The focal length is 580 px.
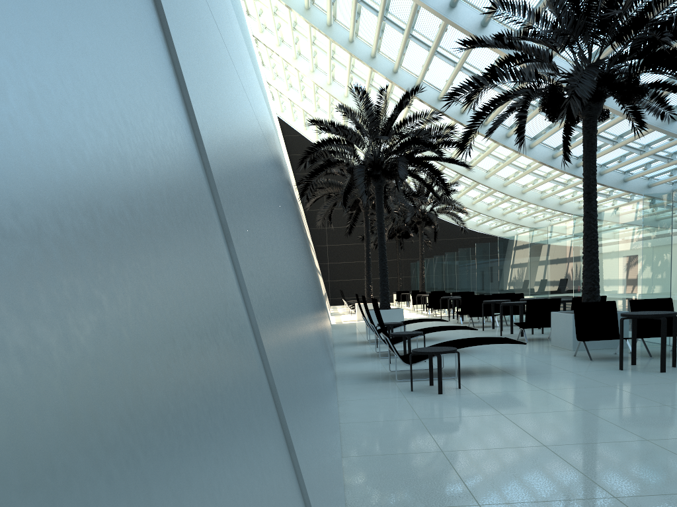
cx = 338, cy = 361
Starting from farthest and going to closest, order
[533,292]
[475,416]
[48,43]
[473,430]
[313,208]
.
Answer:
[313,208]
[533,292]
[475,416]
[473,430]
[48,43]

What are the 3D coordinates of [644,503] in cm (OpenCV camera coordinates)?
(178, 83, 336)

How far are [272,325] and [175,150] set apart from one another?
98 centimetres

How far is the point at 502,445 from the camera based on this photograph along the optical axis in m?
4.66

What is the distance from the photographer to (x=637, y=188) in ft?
71.3

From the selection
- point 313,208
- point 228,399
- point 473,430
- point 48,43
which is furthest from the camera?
point 313,208

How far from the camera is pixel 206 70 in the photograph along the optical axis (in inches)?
99.9

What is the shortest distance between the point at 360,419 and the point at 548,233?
1178cm

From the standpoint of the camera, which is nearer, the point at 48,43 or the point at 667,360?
the point at 48,43

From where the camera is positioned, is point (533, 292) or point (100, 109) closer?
point (100, 109)

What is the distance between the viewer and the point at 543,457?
4.31m

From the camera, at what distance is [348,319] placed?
2351 centimetres

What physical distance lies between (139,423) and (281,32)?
96.2 feet

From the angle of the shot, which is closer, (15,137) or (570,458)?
(15,137)

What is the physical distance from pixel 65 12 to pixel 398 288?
122 ft

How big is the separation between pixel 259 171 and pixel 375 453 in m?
2.35

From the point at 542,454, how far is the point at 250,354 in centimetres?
328

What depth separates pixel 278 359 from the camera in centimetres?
224

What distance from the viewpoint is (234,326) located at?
1.61m

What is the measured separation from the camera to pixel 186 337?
3.56 feet

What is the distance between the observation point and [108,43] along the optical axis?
3.63 ft

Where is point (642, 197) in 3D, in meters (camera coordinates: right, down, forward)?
(12.61, -6.80, 23.93)

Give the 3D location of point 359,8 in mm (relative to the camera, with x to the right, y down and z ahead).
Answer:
(689, -11669, 19060)
